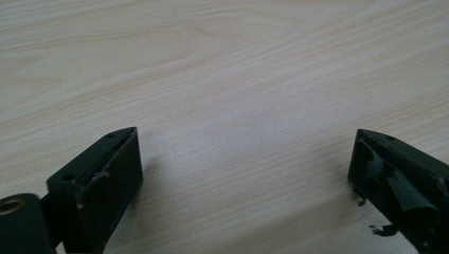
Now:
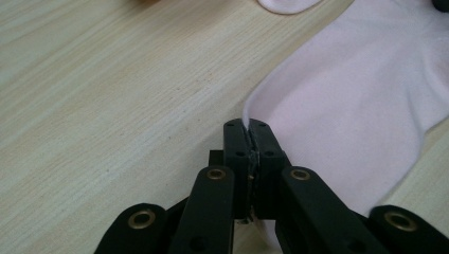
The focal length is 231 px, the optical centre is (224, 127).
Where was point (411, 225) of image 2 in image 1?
on the gripper
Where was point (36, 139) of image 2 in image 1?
[424, 61]
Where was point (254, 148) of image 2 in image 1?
on the gripper
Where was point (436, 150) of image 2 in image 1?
out of view
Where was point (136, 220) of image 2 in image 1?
on the gripper
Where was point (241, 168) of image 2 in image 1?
on the gripper
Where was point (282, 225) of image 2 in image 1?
on the gripper
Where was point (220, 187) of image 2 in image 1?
on the gripper
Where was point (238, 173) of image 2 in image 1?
on the gripper
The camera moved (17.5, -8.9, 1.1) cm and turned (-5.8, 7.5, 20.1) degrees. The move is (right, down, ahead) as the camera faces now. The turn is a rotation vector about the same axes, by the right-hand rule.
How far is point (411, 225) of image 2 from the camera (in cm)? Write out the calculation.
In image 1: it moves with the camera, so can't triangulate
Estimated depth ≈ 5.3 cm
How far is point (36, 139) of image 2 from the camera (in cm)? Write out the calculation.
In image 1: (424, 61)
Lens distortion: small
Without the rotation = (424, 61) rotated by (5.8, -7.5, -20.1) degrees = (349, -15)
Parallax in x = 349 - 36 = 313 px
Pixels from centre = 349 - 224 = 125 px
Depth = (focal length · move right - pixels from centre · move ahead) / parallax = (231 · 17.5 - 125 · 1.1) / 313 = (4042.5 - 137.5) / 313 = 3905 / 313 = 12.5 cm
